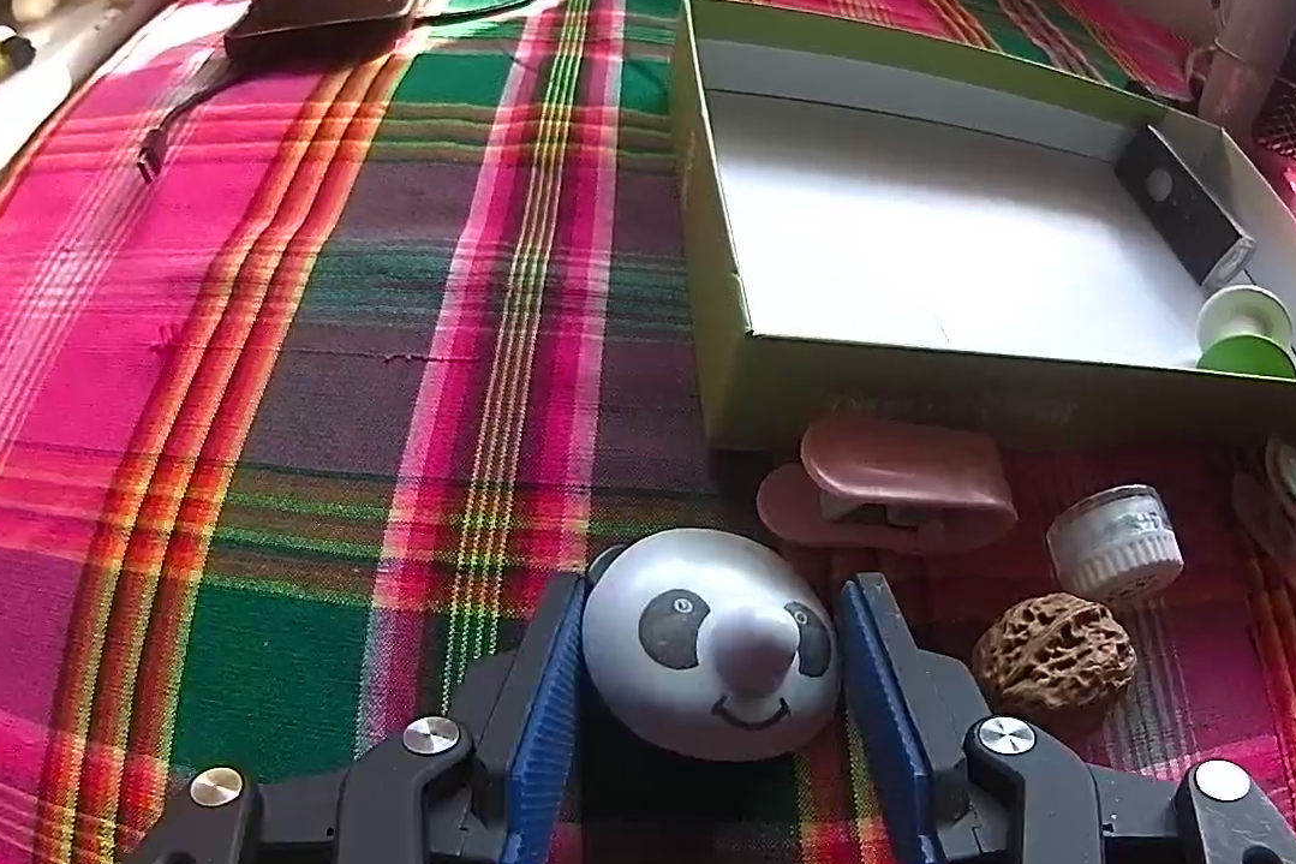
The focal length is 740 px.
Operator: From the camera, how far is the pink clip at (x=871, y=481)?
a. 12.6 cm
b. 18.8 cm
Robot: a. 12.6 cm
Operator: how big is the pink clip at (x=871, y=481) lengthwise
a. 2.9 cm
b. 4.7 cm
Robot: b. 4.7 cm
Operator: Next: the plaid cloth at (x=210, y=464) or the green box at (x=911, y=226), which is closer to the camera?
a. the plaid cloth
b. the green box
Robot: a. the plaid cloth
